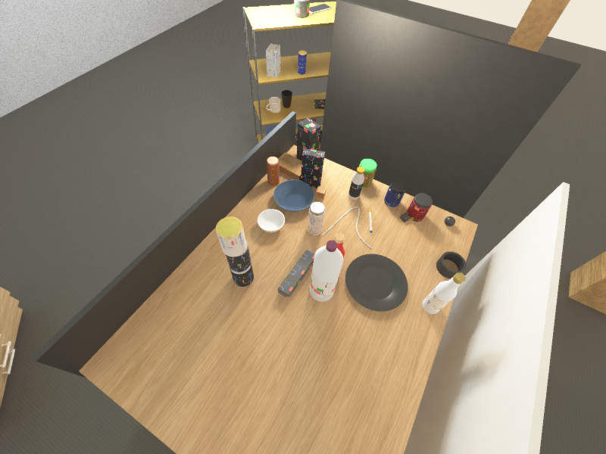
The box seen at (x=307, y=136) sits 1.35 m from the camera.
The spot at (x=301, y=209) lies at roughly 1.28 m from the camera.
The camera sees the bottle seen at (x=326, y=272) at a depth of 0.91 m.
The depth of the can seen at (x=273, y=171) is 1.32 m.
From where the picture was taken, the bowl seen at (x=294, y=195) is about 1.37 m away.
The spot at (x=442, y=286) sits 0.97 m from the camera.
